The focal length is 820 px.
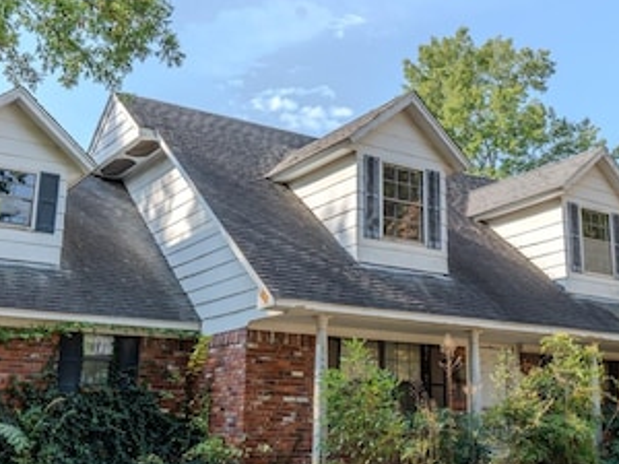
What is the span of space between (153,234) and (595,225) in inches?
350

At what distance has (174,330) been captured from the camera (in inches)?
518

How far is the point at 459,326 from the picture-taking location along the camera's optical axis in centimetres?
1286

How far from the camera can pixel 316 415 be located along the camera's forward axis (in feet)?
37.4

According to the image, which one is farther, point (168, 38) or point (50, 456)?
point (50, 456)

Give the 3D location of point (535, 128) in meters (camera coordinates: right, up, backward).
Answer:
(8.60, 3.93, -30.36)

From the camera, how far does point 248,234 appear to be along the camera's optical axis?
12644 mm

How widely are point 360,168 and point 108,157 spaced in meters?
5.42

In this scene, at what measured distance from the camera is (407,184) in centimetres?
1431

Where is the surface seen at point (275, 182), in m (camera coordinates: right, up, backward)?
(-0.61, 0.93, -15.52)

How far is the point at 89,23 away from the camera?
762cm

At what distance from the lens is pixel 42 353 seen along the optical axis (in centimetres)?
1230

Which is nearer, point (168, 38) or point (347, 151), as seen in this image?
point (168, 38)

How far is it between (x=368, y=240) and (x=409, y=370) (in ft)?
7.55

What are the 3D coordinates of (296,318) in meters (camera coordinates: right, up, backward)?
(-0.17, -1.26, -12.12)

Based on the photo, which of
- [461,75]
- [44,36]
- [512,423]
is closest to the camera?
[44,36]

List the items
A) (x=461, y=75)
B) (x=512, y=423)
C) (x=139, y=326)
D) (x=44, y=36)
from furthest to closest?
(x=461, y=75) → (x=139, y=326) → (x=512, y=423) → (x=44, y=36)

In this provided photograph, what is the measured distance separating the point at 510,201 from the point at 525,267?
5.16 feet

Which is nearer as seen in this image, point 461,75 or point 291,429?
point 291,429

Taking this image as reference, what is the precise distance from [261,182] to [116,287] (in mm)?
3389

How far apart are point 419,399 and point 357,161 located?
4050 mm

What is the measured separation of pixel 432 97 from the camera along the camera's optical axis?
31.6 metres

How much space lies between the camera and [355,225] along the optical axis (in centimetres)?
1361
